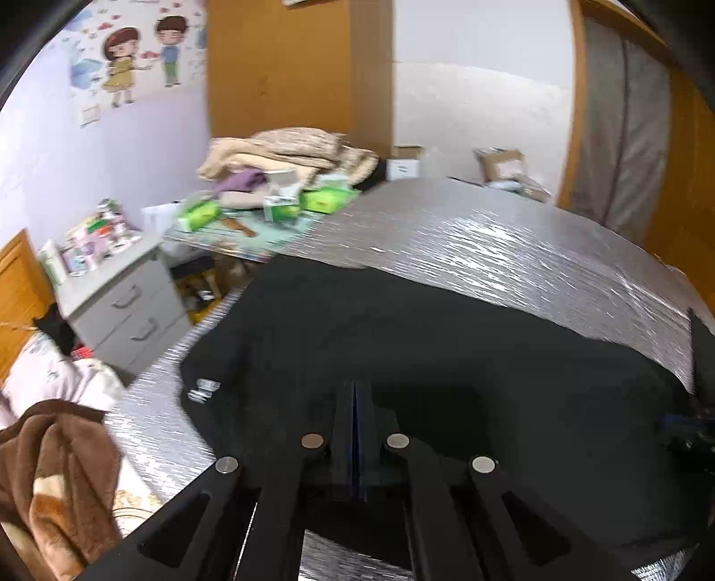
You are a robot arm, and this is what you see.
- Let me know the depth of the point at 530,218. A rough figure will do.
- 398 mm
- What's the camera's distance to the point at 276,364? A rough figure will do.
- 157 mm
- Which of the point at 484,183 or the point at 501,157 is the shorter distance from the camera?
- The point at 501,157
